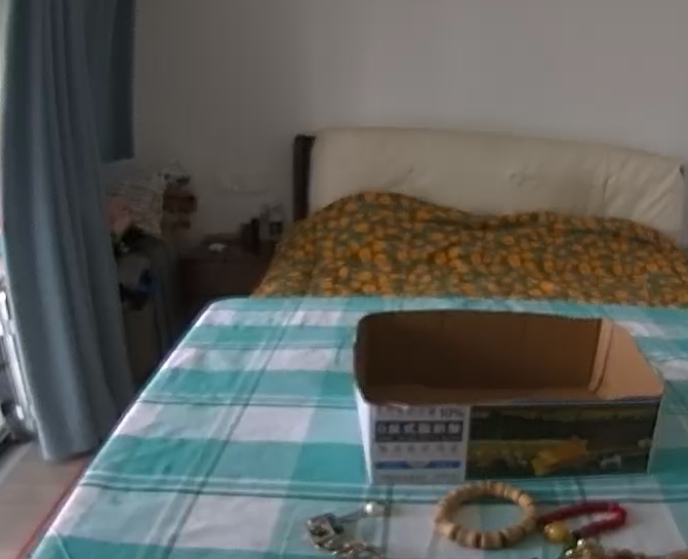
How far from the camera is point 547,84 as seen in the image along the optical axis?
2.683 metres

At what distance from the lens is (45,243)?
186.2 cm

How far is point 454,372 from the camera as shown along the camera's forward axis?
0.724 metres

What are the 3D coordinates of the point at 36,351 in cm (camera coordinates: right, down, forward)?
(-101.0, 18.5, 189.9)

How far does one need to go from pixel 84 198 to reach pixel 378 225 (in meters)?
1.109

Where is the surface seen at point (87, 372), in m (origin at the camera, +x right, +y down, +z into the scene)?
(-0.879, 0.279, 2.028)

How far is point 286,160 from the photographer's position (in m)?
2.861

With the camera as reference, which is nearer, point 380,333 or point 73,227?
point 380,333

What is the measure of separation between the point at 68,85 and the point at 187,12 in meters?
0.992

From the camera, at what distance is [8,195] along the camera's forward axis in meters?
1.774

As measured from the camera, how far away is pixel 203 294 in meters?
2.799

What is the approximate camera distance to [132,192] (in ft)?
8.378

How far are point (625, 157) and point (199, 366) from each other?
237.3 centimetres

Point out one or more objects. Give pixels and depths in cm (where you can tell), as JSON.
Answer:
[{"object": "silver chain", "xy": [349, 541]}, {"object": "open cardboard box", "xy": [508, 408], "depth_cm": 52.1}, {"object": "red bead strand", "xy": [591, 518]}, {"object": "wooden bead bracelet", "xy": [485, 514]}]

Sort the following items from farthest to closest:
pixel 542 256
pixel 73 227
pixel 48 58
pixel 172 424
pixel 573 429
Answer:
pixel 542 256, pixel 73 227, pixel 48 58, pixel 172 424, pixel 573 429

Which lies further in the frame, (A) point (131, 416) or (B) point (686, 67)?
(B) point (686, 67)

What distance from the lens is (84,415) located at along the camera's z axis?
198.5 cm

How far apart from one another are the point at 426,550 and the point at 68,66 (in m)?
2.007
